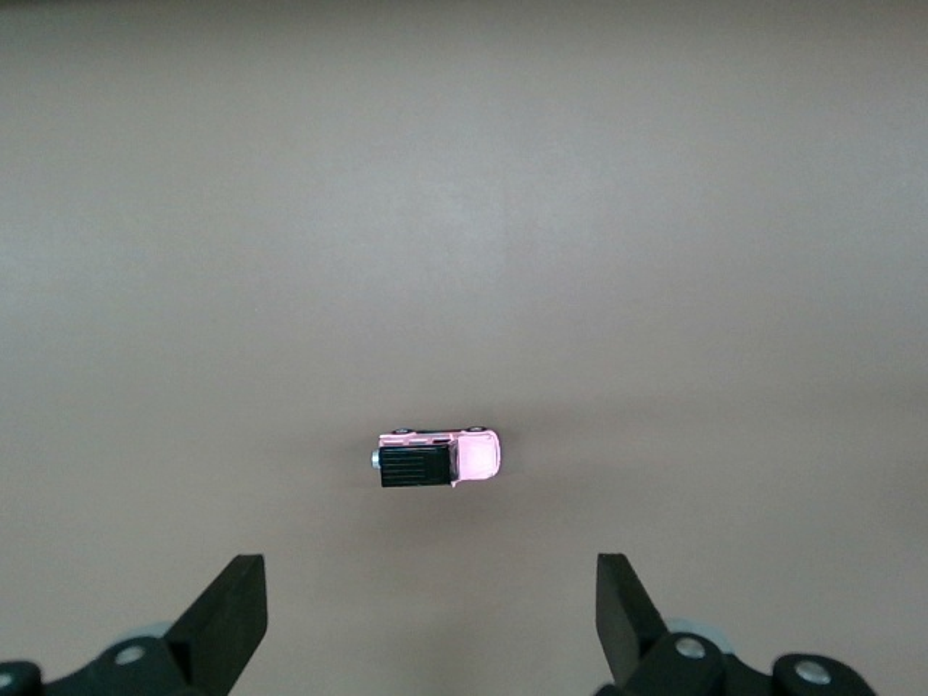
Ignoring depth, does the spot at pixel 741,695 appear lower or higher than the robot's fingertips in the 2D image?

Lower

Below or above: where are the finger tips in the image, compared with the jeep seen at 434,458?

Below

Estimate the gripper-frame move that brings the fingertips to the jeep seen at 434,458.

Left: 2.4 cm, then down: 7.6 cm, then forward: 38.9 cm

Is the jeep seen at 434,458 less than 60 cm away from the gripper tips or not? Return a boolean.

True

